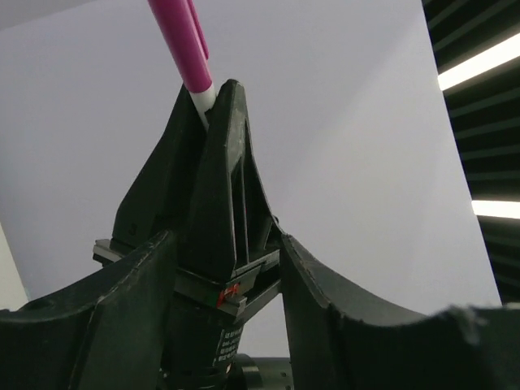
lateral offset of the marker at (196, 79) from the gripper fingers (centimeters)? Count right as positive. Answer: -1.1
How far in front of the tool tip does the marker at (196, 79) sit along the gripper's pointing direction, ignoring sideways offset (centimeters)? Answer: 3.7
